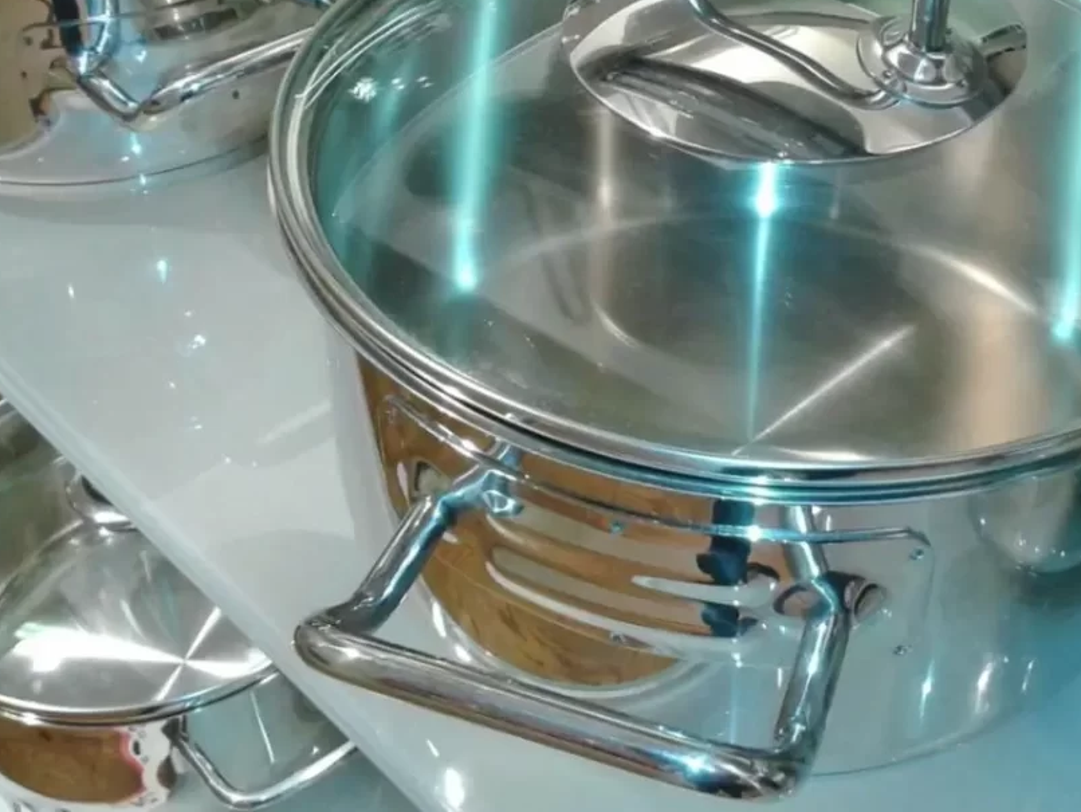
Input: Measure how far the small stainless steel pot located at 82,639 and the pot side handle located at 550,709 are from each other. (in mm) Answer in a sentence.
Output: The Euclidean distance from the small stainless steel pot located at 82,639 to the pot side handle located at 550,709 measures 512 mm.
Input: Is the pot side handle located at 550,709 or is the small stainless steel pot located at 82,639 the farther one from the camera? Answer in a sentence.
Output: From the camera's viewpoint, the farther of the pot side handle located at 550,709 and the small stainless steel pot located at 82,639 is the small stainless steel pot.
